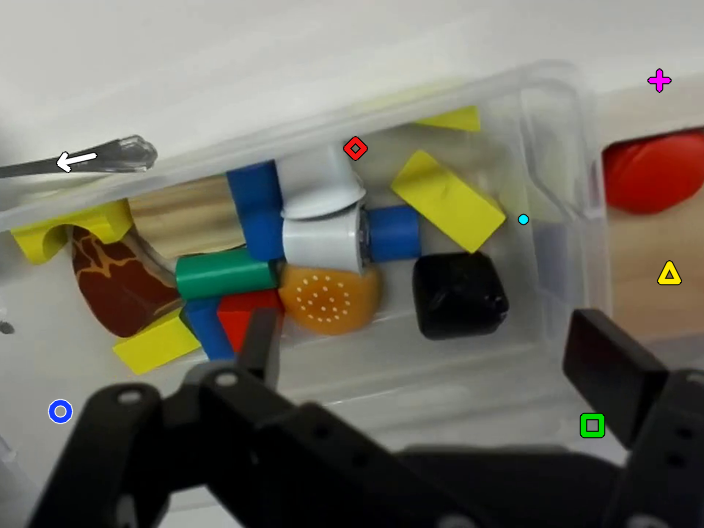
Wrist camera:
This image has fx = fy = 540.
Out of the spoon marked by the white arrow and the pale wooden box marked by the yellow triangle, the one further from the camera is the pale wooden box.
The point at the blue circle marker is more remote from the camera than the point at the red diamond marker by 11.3 cm.
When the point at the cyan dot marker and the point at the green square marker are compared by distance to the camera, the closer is the point at the cyan dot marker.
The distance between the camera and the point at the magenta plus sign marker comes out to 30.9 cm.
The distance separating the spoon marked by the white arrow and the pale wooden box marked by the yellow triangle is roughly 37.8 cm.
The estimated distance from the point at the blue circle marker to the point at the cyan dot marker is 39.1 cm.
